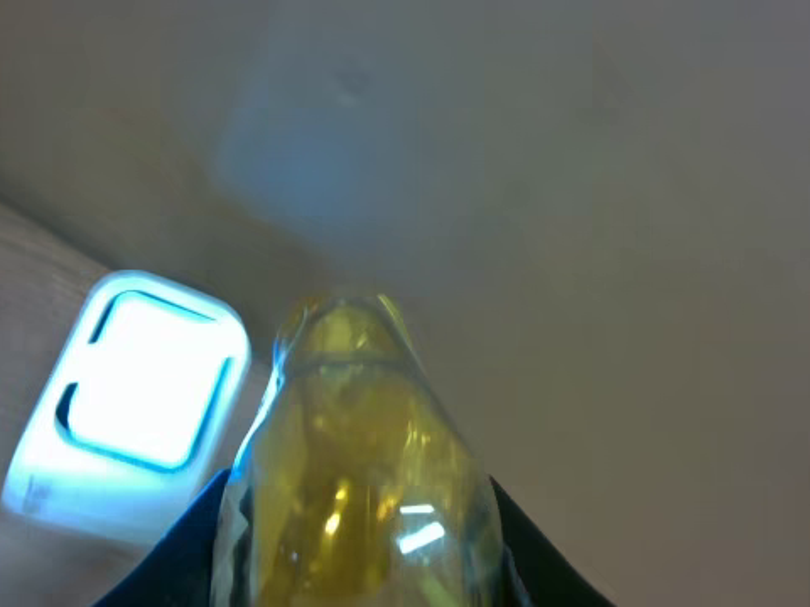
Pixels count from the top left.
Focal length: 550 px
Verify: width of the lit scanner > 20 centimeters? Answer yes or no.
No.
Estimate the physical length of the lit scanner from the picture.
14.9 centimeters.
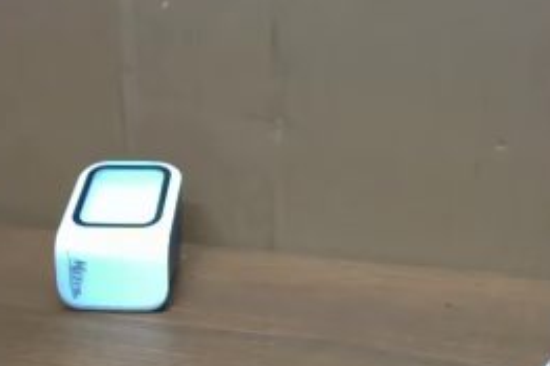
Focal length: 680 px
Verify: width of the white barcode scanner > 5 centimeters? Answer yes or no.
Yes.
